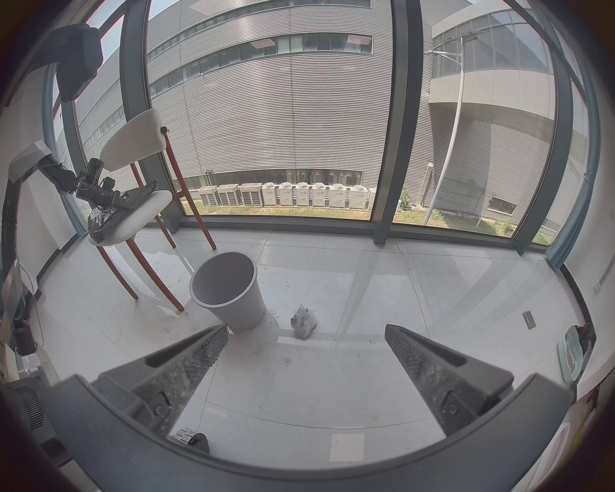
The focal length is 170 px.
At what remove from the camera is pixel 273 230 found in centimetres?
101.2

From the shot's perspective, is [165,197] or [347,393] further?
[165,197]

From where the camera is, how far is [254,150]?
0.809 meters

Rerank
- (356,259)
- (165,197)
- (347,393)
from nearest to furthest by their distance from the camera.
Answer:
(347,393), (165,197), (356,259)

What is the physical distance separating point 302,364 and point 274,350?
0.108m

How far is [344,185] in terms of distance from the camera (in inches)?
34.61

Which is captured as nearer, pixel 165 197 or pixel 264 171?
pixel 165 197

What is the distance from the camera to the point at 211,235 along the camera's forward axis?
1006 mm

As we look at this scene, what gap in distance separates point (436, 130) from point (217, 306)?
1.199 metres

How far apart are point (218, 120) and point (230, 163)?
25.8cm

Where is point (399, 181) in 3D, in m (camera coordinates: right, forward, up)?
(0.417, 0.662, 0.291)

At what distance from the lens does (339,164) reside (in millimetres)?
816

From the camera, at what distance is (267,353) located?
50.4 cm

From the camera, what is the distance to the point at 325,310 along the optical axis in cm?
62.3

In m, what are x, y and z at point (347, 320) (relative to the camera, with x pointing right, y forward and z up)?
(0.153, 0.588, -0.279)

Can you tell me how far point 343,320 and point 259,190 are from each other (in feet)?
2.725

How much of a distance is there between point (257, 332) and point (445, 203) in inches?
48.44

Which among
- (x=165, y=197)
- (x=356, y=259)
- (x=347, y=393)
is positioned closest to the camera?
(x=347, y=393)

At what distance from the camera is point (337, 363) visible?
0.474 m

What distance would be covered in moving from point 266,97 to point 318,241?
80.7cm

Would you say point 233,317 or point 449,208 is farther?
point 449,208

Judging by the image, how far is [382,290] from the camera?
678 mm

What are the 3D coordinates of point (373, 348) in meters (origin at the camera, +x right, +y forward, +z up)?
(0.229, 0.500, -0.354)
